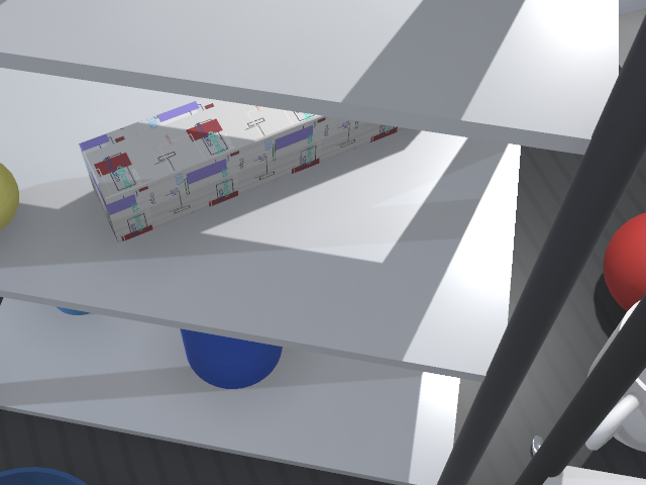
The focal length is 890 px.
Q1. closer to camera: point (189, 334) or point (435, 291)? Tell me briefly.
A1. Point (435, 291), by the look of it.

Q2. What depth would a depth sensor at the camera report for point (304, 362)? Tell me briefly.
A2. Roughly 25.1 in.

Q3. Compare the depth of point (523, 170) and point (400, 386); which is closer to the camera? Tell me briefly.
A3. Point (400, 386) is closest.

Q4. From where this photo was taken, how far away is point (253, 408)? Tell me briefly.
A4. Point (253, 408) sits about 24.3 in away.

Q5. Range to point (235, 367)? Tell me briefly.
A5. It's about 23.4 in away.

